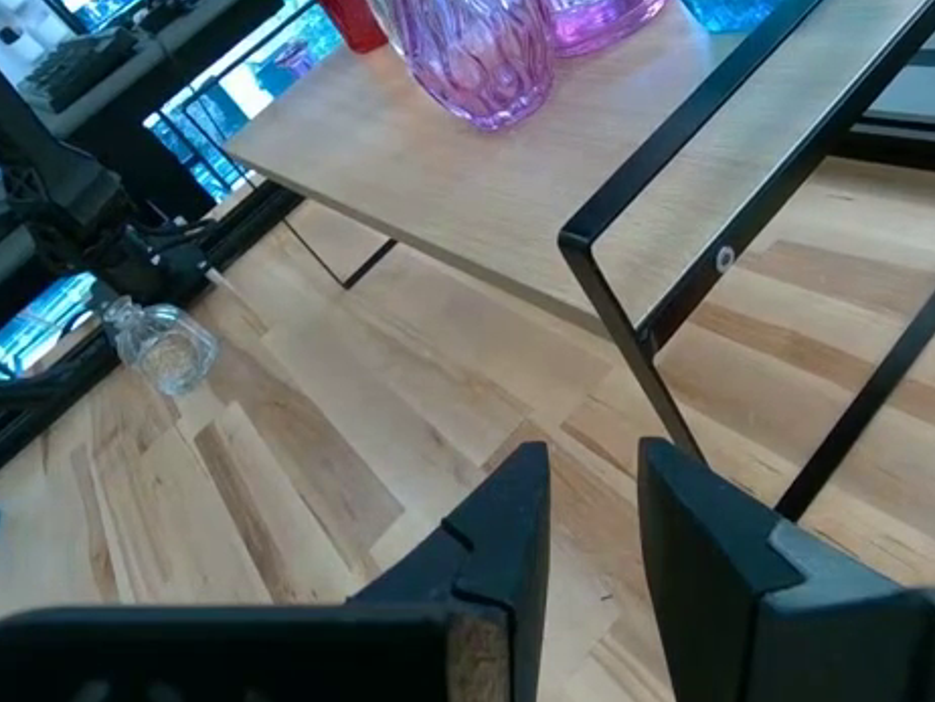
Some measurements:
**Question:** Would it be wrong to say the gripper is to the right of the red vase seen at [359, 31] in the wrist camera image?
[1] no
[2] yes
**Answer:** [1] no

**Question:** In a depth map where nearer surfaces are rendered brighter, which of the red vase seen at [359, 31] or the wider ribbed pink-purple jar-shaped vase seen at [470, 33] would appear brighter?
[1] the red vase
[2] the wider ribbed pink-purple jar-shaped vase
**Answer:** [2] the wider ribbed pink-purple jar-shaped vase

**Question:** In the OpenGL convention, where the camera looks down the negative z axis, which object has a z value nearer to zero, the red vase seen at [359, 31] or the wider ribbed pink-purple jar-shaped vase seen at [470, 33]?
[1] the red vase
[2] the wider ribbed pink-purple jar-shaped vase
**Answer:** [2] the wider ribbed pink-purple jar-shaped vase

